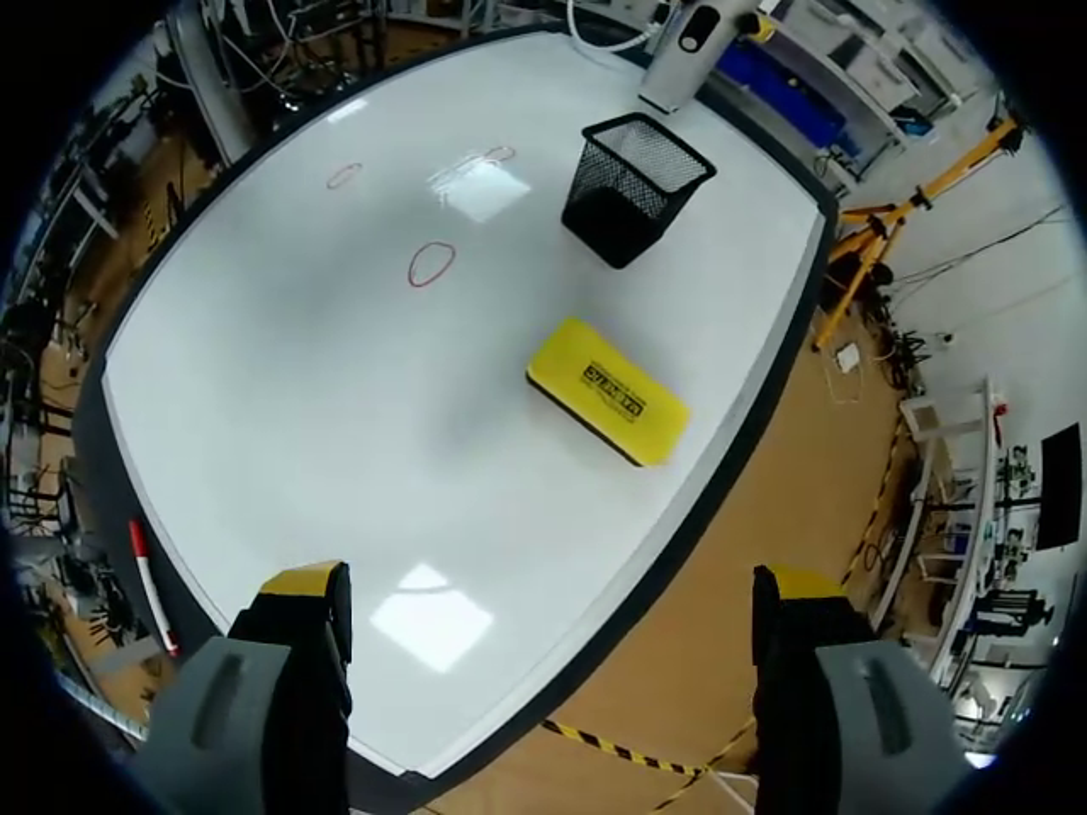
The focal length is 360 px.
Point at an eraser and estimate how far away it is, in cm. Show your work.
Position in the image: (607, 391)
Opposite edges: (543, 341), (675, 445)
Size in the image = sqrt((675 - 543)^2 + (445 - 341)^2) = 168 px
Real size ≈ 11.1 cm
Depth = focal length * real size / size in the image = 360 * 11.1 / 168 = 23.8 cm
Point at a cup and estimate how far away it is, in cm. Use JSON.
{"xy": [632, 185], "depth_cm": 19.1}
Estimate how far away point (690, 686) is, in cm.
98.0
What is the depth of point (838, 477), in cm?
125.0
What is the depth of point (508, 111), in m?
0.29
